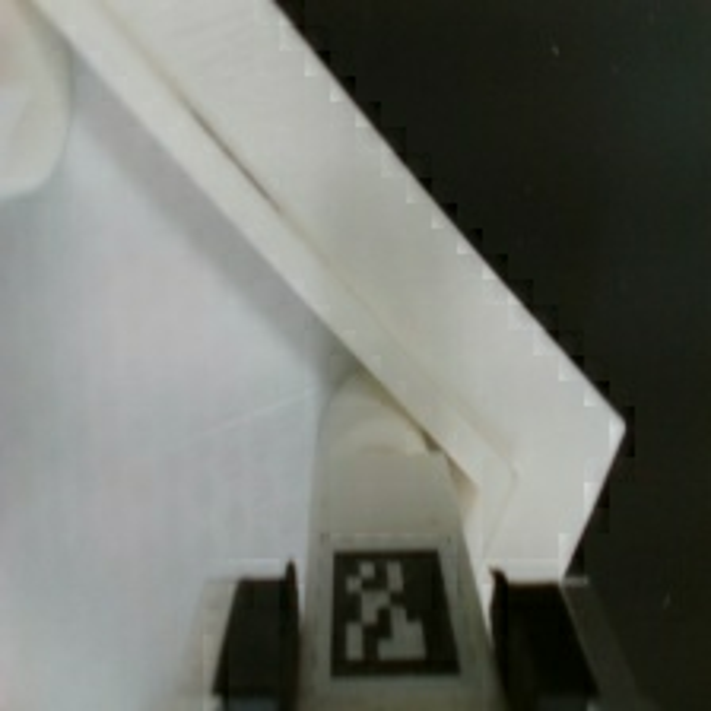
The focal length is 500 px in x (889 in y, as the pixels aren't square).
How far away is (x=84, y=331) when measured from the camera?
0.144 m

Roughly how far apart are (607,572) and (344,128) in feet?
0.404

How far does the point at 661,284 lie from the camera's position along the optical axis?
0.152 m

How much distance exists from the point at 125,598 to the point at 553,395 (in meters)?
0.131

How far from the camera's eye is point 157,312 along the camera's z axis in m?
0.144

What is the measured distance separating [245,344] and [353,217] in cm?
4.7

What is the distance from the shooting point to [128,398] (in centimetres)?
14.7

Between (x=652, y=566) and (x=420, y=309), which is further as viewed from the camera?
(x=652, y=566)

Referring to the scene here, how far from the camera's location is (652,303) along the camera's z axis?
0.153m

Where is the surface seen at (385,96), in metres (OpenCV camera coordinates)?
(0.007, -0.040, 0.140)

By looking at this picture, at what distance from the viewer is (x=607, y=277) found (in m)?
0.151

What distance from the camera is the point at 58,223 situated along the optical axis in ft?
0.456

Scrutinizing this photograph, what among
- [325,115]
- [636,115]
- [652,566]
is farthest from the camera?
[652,566]

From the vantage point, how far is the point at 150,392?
0.484ft

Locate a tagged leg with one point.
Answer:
[388,591]

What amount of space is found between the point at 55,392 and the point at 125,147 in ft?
0.151

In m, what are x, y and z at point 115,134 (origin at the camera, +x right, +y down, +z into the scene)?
(-0.066, -0.033, 0.136)

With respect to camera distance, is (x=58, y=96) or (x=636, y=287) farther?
(x=636, y=287)
